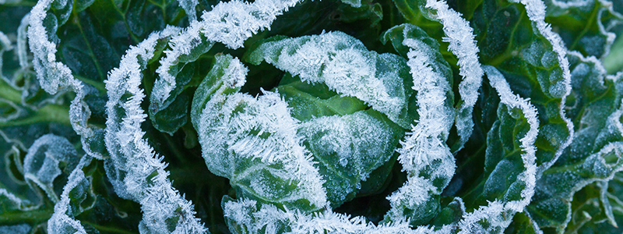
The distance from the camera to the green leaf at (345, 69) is 11.7 inches.
